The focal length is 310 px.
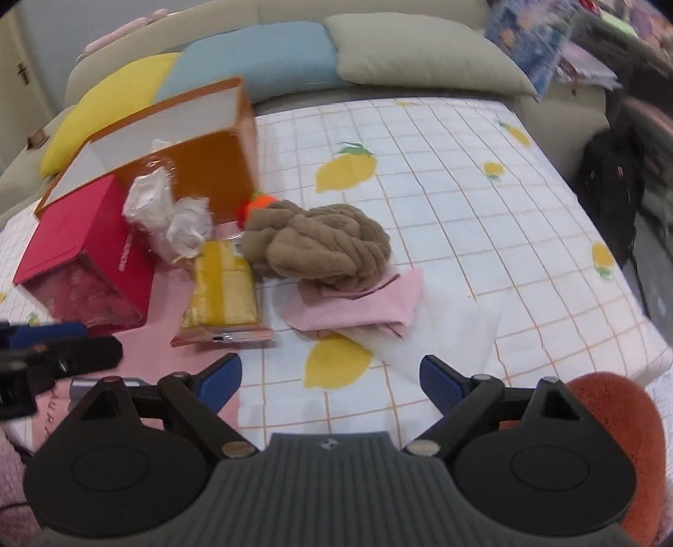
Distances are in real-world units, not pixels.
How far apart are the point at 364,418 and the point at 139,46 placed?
151.1 centimetres

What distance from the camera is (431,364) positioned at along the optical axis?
0.396 feet

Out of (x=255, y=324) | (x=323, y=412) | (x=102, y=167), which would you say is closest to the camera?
(x=323, y=412)

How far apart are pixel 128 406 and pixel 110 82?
100.4 centimetres

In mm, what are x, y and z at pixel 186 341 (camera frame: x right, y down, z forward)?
(-124, 49, 248)

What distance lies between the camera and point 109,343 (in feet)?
0.423

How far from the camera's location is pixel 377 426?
0.217 m

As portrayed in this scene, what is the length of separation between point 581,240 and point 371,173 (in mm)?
291

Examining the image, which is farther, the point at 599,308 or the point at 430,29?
the point at 430,29

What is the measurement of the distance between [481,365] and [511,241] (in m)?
0.157

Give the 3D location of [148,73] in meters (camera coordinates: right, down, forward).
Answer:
(-0.480, -0.553, 0.586)

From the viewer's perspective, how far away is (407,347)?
9.94 inches

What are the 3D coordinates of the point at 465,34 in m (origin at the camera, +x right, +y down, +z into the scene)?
(0.333, -0.619, 0.546)

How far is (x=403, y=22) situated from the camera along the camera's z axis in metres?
0.572

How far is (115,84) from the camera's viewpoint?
22.62 inches

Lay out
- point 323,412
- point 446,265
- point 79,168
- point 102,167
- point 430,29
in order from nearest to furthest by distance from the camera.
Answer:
point 323,412
point 446,265
point 79,168
point 102,167
point 430,29

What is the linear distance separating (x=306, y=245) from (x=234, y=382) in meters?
0.140

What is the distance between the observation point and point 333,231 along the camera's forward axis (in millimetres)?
238

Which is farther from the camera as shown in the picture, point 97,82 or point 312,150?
point 97,82

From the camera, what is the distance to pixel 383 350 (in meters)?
0.254

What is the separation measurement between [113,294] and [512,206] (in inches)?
18.02

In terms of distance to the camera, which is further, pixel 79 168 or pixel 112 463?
pixel 79 168

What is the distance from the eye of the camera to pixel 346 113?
49.6cm
